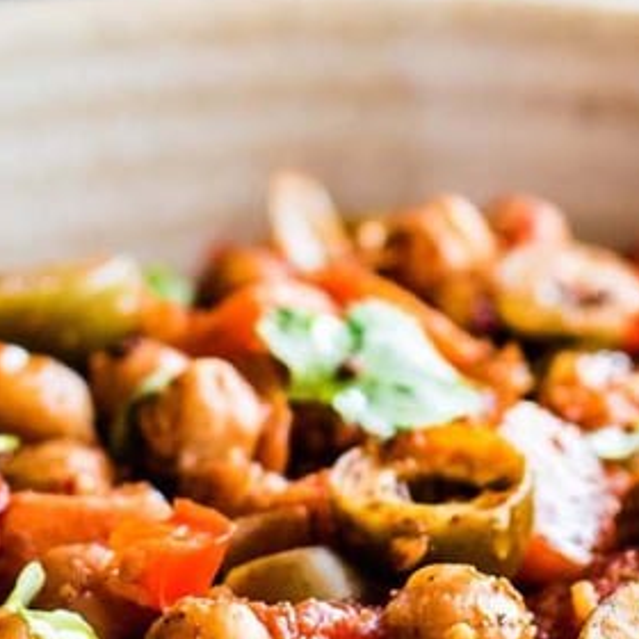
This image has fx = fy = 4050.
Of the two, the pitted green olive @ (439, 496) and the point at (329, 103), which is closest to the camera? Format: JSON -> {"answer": "pitted green olive @ (439, 496)"}
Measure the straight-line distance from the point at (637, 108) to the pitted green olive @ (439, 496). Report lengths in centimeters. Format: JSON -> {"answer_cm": 9.8}
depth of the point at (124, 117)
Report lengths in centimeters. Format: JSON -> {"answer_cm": 45.8}
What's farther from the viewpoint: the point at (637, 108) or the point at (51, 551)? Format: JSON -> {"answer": "point at (637, 108)"}
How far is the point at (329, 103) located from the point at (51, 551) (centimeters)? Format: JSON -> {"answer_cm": 10.8}
